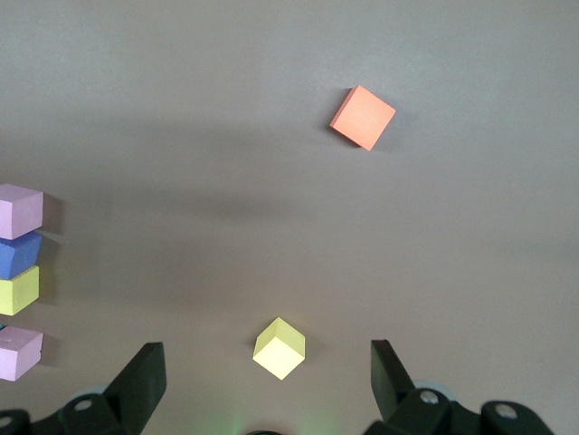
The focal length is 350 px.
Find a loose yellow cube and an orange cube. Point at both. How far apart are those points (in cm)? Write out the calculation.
Loose yellow cube: at (279, 348), depth ≈ 56.4 cm
Orange cube: at (363, 117), depth ≈ 45.4 cm
Offset across the image ≈ 35.9 cm
Depth offset = 56.4 - 45.4 = 11.0 cm
Total distance = √(offset across the image² + depth offset²) = √(35.9² + 11.0²) = 37.5 cm
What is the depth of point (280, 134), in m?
0.52
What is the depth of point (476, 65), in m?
0.48
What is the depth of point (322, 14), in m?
0.47
